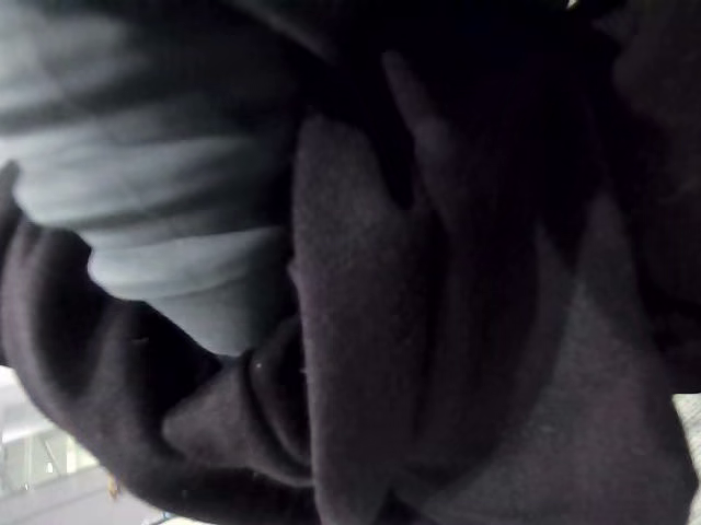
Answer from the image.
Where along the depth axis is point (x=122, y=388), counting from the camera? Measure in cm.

about 6.5 centimetres

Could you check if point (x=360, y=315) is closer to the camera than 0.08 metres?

yes

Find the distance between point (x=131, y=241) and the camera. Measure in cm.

about 6.2 centimetres

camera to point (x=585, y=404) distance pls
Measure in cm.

about 7.6 centimetres

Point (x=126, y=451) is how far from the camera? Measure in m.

about 0.065 metres

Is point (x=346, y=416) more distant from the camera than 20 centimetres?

no

